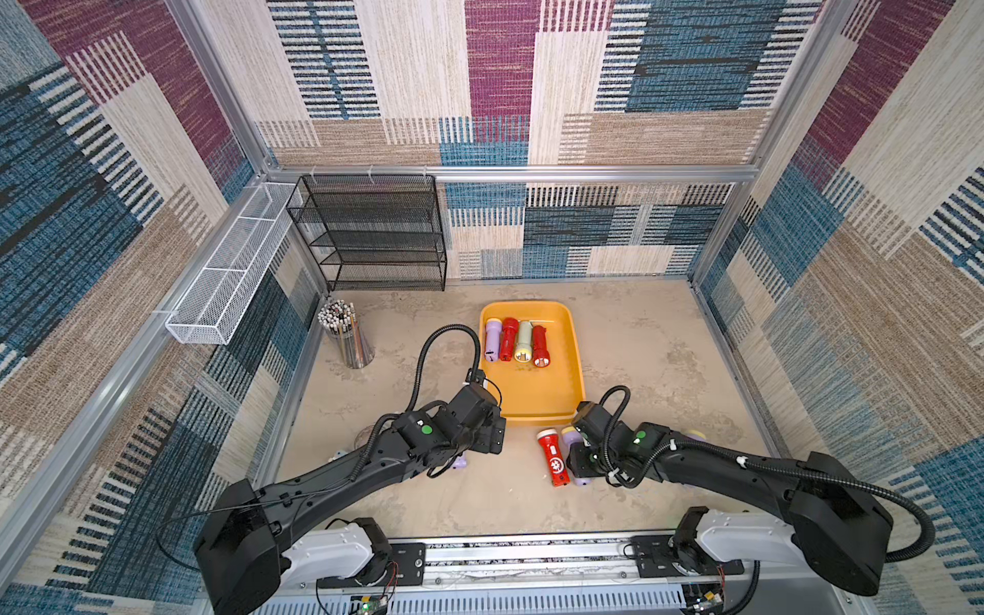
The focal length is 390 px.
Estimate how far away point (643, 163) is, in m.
0.963
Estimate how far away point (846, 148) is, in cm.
71.9
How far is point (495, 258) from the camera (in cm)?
120.2
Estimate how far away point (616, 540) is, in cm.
78.6
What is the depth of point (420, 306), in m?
1.172
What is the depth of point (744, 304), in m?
1.038
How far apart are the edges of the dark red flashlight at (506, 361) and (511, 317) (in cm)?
13.0
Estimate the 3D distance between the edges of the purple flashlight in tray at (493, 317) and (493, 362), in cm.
13.1
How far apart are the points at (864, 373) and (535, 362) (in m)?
0.639
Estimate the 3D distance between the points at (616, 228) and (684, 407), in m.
0.525
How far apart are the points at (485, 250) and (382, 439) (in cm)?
75.3
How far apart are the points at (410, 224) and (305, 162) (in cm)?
29.5
